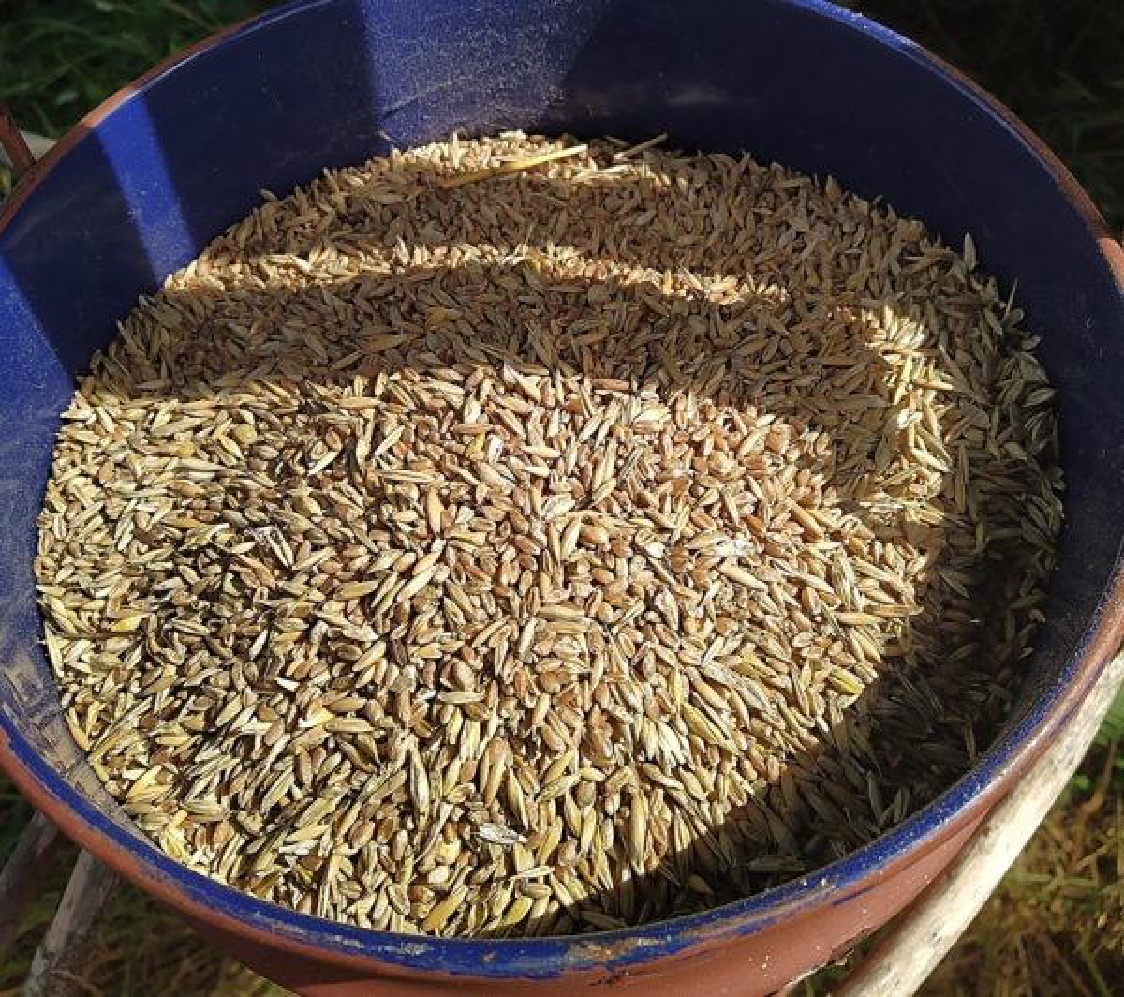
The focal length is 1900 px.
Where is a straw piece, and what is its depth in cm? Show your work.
Pixel: (512, 167)
Opposite edges: (441, 184), (589, 147)
Apparent span = sqrt((589 - 441)**2 + (184 - 147)**2) = 153 px
True span ~ 3.9 cm
Depth = focal length * true span / apparent span = 1900 * 3.9 / 153 = 48.4 cm
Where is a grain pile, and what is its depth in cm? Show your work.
Pixel: (546, 540)
Opposite edges: (44, 608), (1055, 458)
Apparent span = sqrt((1055 - 44)**2 + (608 - 458)**2) = 1022 px
True span ~ 22.2 cm
Depth = focal length * true span / apparent span = 1900 * 22.2 / 1022 = 41.3 cm
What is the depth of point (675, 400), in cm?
42.9
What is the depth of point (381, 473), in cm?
41.1
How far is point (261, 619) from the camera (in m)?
0.401
